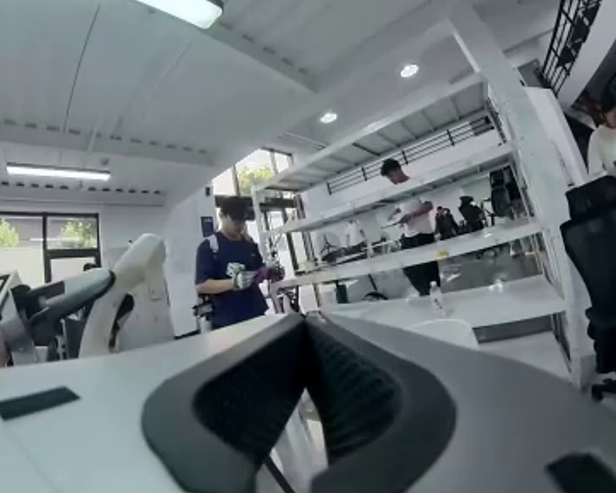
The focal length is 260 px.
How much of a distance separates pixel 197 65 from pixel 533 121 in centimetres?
256.4

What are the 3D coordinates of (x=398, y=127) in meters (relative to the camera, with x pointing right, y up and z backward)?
(0.603, 0.763, -1.512)

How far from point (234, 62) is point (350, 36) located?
1.057 metres

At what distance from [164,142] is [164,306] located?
259.8cm

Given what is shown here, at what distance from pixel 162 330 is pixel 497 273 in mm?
4999

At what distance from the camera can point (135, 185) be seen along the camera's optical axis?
3.887 m

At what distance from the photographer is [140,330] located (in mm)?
3584

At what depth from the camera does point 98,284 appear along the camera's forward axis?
0.756 ft

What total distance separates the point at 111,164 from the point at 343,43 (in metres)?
3.372

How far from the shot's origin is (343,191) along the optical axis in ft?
26.332

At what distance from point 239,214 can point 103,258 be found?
12.180 ft

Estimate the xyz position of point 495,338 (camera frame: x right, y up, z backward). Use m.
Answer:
(1.401, -0.759, -1.734)

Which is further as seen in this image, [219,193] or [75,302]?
[219,193]

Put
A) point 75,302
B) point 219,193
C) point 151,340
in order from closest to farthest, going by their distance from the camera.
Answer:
point 75,302 < point 151,340 < point 219,193

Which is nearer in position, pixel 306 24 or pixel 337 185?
pixel 306 24

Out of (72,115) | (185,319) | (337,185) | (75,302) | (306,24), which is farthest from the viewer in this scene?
(337,185)

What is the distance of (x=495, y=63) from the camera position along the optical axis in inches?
49.05

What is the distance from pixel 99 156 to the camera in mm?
2396

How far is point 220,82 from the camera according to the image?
2002mm

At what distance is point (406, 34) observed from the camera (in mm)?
1592

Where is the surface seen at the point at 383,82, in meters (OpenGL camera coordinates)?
(1.992, 4.143, -5.622)

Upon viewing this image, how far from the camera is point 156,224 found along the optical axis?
4.473 meters

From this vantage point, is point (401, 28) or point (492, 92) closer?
point (492, 92)
